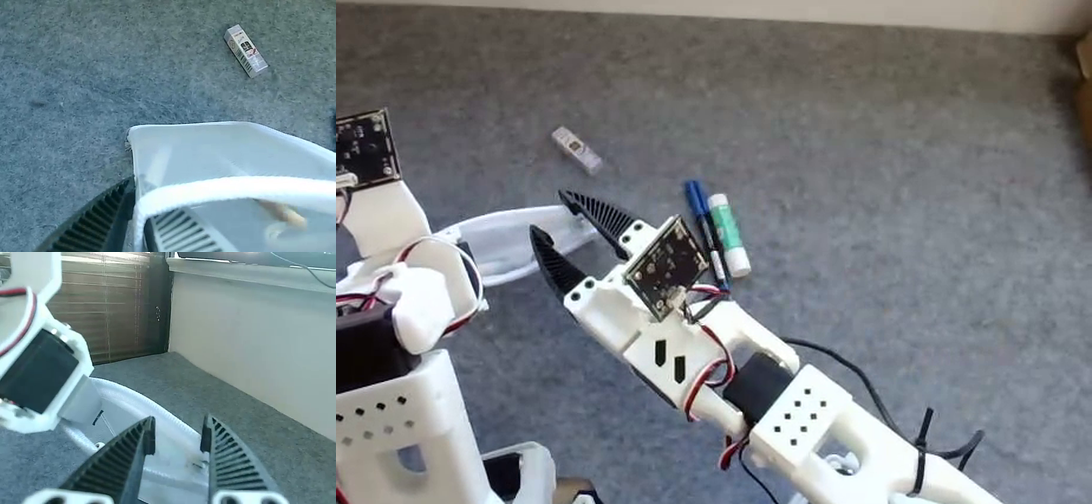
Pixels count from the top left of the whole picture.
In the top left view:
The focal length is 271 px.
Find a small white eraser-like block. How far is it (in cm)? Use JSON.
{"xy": [246, 50], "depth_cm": 29.1}
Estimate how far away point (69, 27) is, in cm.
32.1
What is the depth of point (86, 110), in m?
0.296
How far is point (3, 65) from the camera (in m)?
0.312
